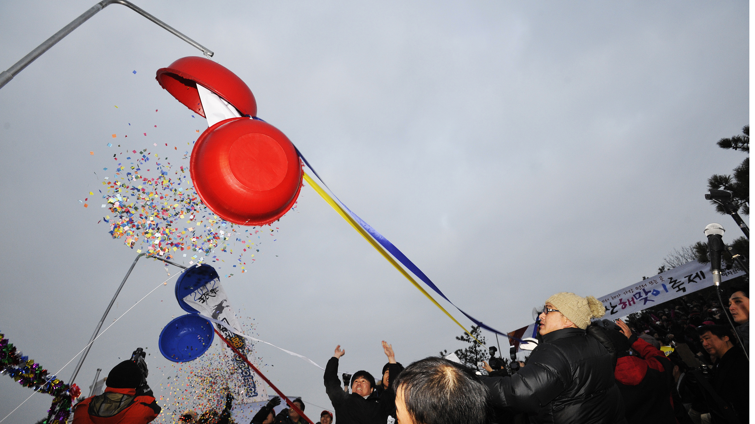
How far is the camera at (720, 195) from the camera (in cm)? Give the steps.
Opposite edges: (705, 194), (731, 198)
Actual size: about 20.3 cm
Size in pixels = sqrt((731 - 705)^2 + (198 - 194)^2) = 26 px
Focal length: about 350 px
Distance from the camera = focal length * actual size / size in pixels = 350 * 20.3 / 26 = 273.3 cm
